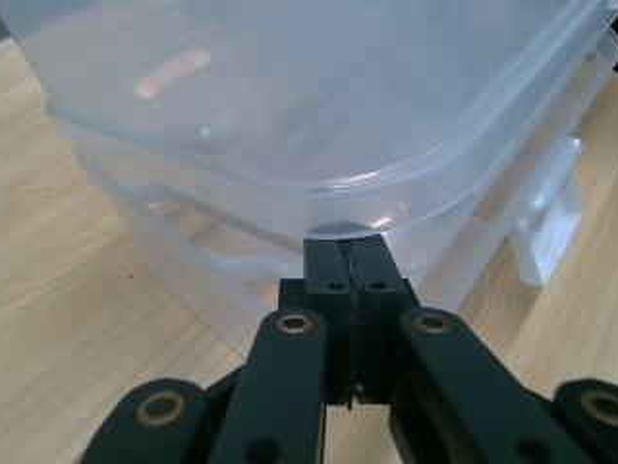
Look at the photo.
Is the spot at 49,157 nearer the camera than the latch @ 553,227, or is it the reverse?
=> the latch @ 553,227
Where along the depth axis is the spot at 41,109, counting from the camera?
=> 33.5cm
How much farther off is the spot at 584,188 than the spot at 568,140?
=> 12.1cm
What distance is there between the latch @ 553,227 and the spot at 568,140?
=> 4.8cm
